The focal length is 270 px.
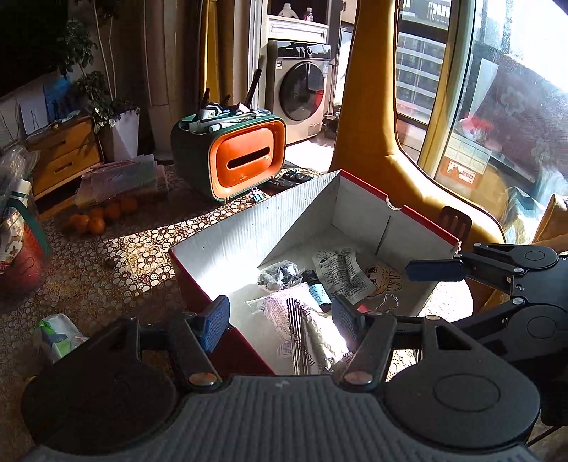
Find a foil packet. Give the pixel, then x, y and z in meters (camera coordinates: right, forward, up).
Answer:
(302, 327), at (0.021, 0.254, -0.090)

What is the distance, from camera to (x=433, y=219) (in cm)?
64.6

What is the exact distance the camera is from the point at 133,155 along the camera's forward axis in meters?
1.54

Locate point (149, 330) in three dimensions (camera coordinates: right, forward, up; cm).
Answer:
(-4.8, 8.5, -3.4)

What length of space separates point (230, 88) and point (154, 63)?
1.725 ft

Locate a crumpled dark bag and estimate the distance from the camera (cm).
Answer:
(279, 275), 31.8 cm

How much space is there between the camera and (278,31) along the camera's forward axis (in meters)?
1.39

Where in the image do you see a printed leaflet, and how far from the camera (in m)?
(341, 270), 0.359 m

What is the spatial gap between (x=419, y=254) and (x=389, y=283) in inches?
2.35

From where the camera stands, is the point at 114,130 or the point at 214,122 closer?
the point at 214,122

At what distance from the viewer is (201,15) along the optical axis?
106.1 cm

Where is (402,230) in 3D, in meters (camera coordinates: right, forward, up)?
(0.173, 0.352, 0.010)

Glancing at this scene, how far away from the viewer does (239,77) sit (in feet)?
4.64

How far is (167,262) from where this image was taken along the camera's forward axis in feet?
1.27

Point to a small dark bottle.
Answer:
(318,288)

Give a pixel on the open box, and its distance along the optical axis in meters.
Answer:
(249, 235), 0.334 meters

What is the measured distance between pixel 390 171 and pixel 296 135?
60.80 inches

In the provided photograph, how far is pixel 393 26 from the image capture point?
1.555 feet

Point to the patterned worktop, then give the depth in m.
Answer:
[117, 263], 0.376 m

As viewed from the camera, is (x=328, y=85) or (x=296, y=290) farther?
(x=328, y=85)

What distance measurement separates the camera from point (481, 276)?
0.517 feet

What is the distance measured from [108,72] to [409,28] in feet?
8.53

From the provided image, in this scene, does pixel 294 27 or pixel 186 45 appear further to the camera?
pixel 294 27
